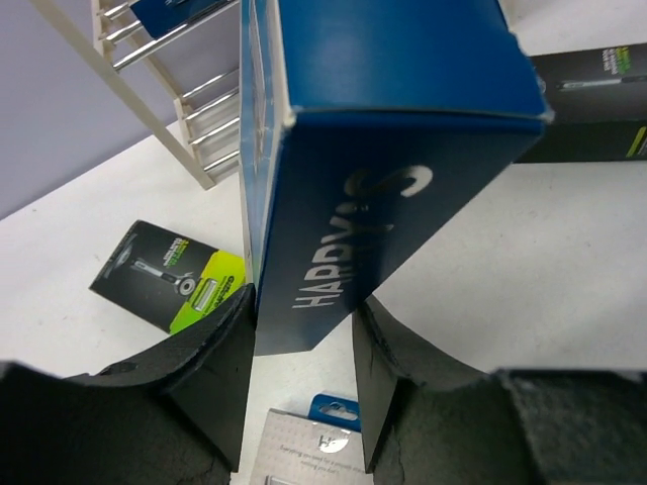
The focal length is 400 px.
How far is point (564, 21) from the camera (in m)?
0.481
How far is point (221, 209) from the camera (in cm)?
51.2
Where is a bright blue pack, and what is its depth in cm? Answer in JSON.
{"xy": [385, 110], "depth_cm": 5.3}
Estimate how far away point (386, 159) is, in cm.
6.1
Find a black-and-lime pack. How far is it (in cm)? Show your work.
Location: (169, 278)
Opposite edges: (147, 321), (192, 239)
Span in the image = sqrt((192 - 147)**2 + (321 - 239)**2) = 94 px
True span ~ 9.5 cm
Distance = focal length * true span / span in the image = 400 * 9.5 / 94 = 40.4 cm
